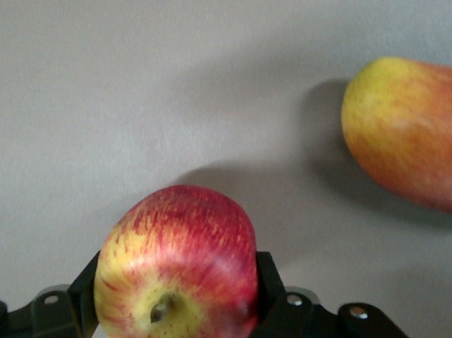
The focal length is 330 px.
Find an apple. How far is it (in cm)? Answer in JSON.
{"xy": [176, 279], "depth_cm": 11.5}
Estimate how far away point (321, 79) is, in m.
0.178
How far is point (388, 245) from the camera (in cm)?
18.5
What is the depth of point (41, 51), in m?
0.194
